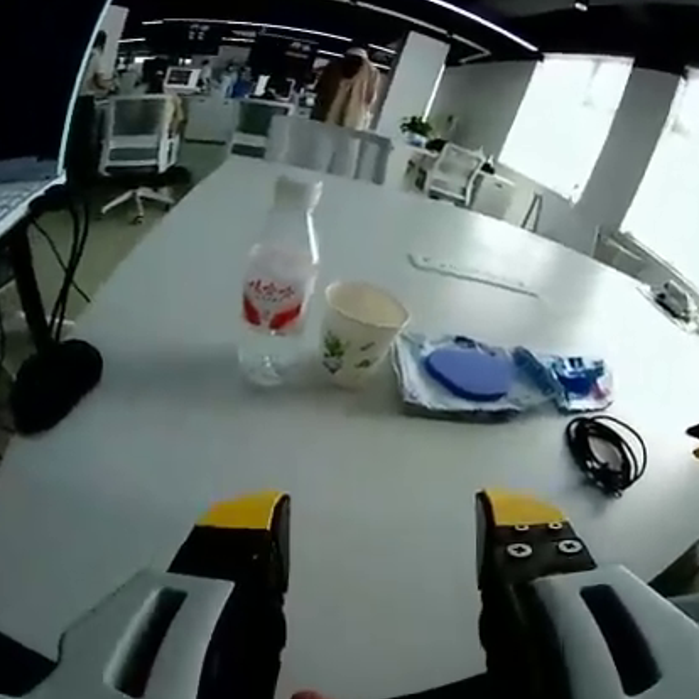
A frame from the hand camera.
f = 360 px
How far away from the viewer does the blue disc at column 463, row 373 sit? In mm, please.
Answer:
About 379 mm.
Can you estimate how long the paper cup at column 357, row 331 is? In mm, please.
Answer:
About 93 mm.
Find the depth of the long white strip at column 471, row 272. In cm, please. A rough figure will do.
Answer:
About 67 cm.
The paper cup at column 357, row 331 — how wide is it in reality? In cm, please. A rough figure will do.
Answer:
About 6 cm.
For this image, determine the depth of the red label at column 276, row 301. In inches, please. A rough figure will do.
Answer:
About 10 in.
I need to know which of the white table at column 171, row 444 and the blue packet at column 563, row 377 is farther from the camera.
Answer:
The blue packet.
